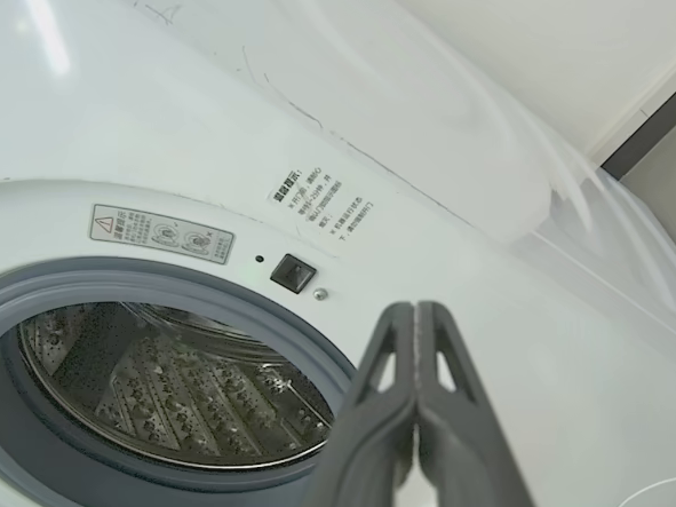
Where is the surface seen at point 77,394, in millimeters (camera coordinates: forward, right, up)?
(619, -272, -148)

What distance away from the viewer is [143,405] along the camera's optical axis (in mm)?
709

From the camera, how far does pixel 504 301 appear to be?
1.116 ft

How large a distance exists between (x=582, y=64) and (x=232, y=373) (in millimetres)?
691

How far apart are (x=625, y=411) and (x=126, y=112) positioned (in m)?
0.372

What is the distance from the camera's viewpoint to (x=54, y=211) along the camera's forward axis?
14.02 inches

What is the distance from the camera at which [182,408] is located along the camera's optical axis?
2.479 ft

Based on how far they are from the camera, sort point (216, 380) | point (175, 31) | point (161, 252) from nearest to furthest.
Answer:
point (175, 31) < point (161, 252) < point (216, 380)

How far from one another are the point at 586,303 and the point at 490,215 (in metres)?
0.083

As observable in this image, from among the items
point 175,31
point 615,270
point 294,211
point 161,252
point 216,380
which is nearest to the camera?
point 175,31

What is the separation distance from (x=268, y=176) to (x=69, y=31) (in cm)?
10.9

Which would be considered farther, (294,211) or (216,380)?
(216,380)

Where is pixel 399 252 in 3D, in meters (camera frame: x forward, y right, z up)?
(0.326, 0.035, 0.001)

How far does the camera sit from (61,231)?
365 millimetres

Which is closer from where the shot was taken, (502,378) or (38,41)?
(38,41)

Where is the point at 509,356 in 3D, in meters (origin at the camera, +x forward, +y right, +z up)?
(0.363, 0.113, -0.068)

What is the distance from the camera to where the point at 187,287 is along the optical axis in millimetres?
379

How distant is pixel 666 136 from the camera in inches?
34.51

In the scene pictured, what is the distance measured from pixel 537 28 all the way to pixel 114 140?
2.316 feet

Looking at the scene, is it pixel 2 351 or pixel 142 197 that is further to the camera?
pixel 2 351

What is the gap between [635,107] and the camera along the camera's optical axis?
86.0 centimetres

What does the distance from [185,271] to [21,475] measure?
29.2 centimetres

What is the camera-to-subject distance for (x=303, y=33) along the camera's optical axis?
1.270 feet
